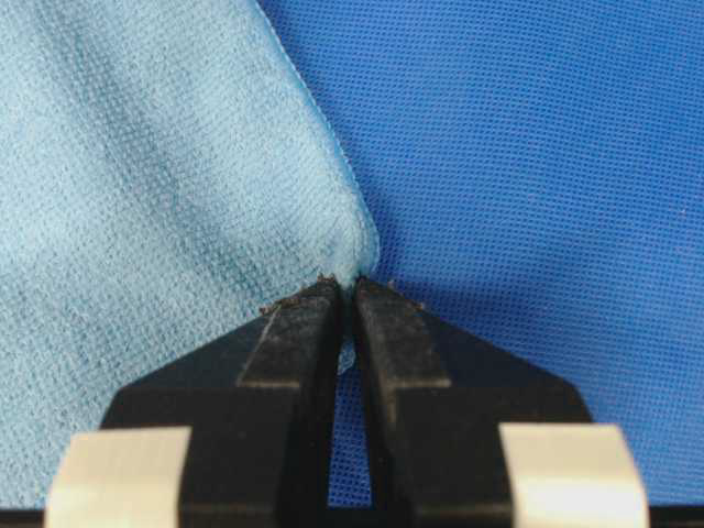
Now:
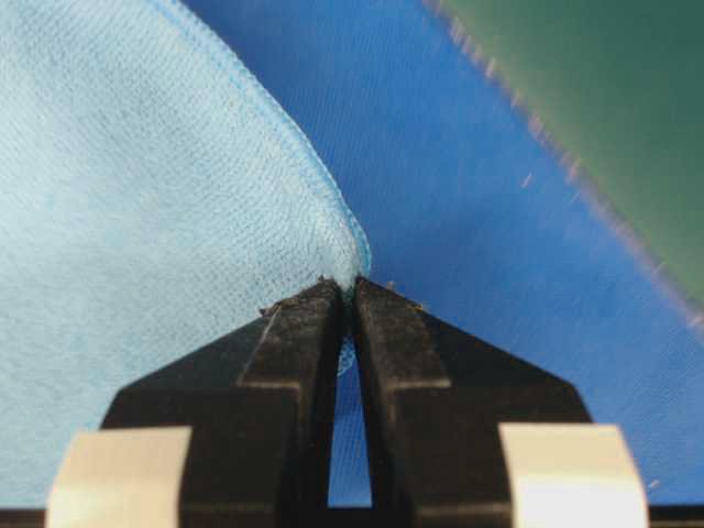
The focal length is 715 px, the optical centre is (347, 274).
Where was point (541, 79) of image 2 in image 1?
out of view
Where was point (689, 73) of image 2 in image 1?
out of view
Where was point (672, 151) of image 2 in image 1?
out of view
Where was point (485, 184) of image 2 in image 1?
out of view
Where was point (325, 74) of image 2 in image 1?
out of view
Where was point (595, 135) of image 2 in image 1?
out of view
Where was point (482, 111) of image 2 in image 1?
out of view
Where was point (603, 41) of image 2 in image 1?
out of view
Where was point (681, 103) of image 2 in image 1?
out of view
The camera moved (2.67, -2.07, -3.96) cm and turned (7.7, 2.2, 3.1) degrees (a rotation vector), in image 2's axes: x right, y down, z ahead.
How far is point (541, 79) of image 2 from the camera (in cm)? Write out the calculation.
Same point in image 1: out of view, so can't triangulate
Depth by eye ≈ 24.0 cm
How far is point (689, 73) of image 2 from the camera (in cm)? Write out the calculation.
Same point in image 1: out of view, so can't triangulate
Depth by eye ≈ 24.4 cm
